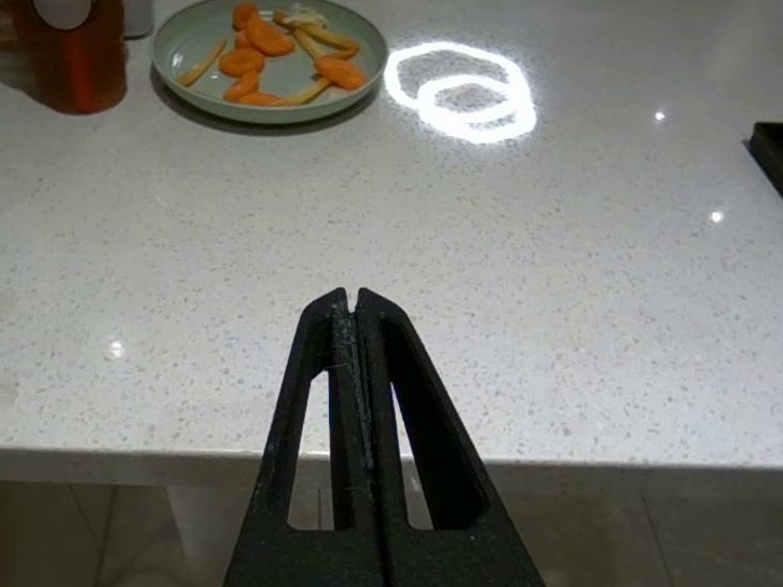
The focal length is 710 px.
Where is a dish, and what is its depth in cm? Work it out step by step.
Location: (192, 31)
Endpoints: (152, 57), (385, 57)
Size in pixels = 385 − 152 = 233 px
Real size ≈ 19.8 cm
Distance = focal length × real size / size in pixels = 710 × 19.8 / 233 = 60.3 cm
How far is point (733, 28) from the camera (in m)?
0.69
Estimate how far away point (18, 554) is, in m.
0.75
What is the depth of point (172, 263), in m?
0.46
